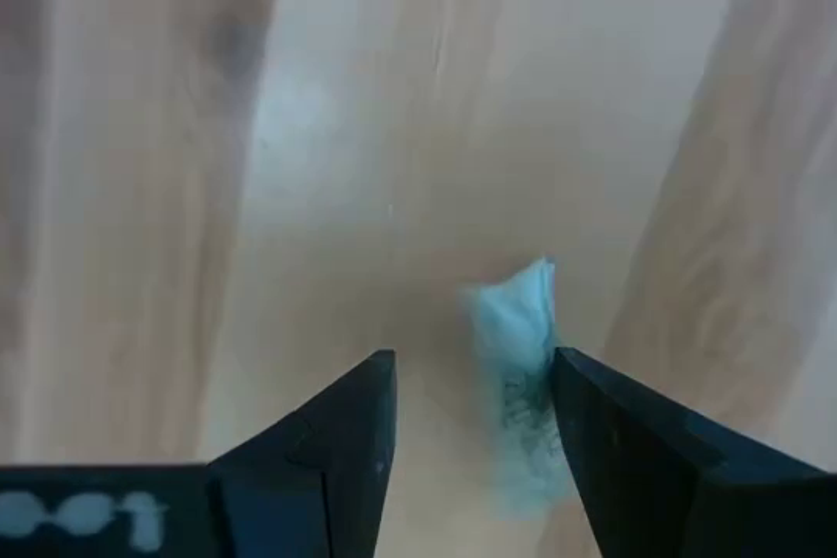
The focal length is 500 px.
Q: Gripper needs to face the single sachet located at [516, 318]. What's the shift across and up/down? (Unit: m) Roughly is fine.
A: 0.01 meters to the right; 0.01 meters up
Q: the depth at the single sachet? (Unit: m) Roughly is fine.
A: roughly 0.11 meters
